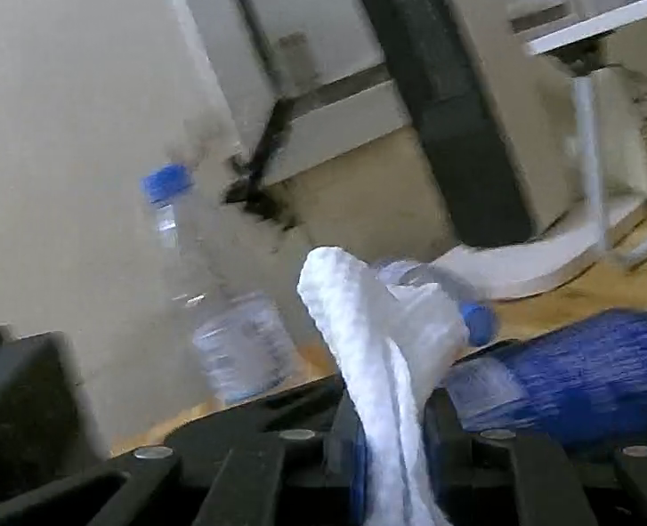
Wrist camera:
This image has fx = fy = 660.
Let me know the depth of the spot at (125, 500). -> about 7.6 cm
depth of the white cloth at pixel (392, 360) -> about 12.7 cm
Can you estimate how far the spot at (125, 500) is from the spot at (359, 246)? -> about 73.2 cm
What distance is there between the white cloth at pixel (392, 360) and the spot at (263, 347)? -> about 34.6 cm
distance the spot at (226, 335) and the spot at (23, 396) -> about 29.4 cm
